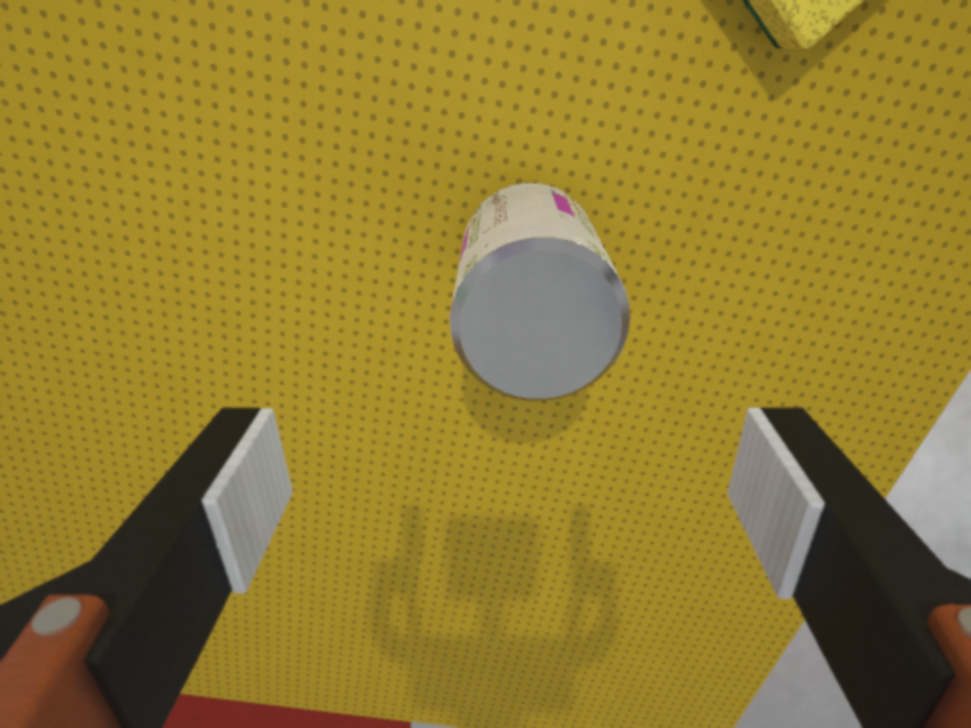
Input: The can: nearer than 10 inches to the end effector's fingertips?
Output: Yes.
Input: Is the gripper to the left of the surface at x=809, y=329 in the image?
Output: Yes.
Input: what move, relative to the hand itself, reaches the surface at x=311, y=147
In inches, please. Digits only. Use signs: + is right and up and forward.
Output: [-4.1, +0.6, +9.3]
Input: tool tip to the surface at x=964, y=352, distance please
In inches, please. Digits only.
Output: 15.2
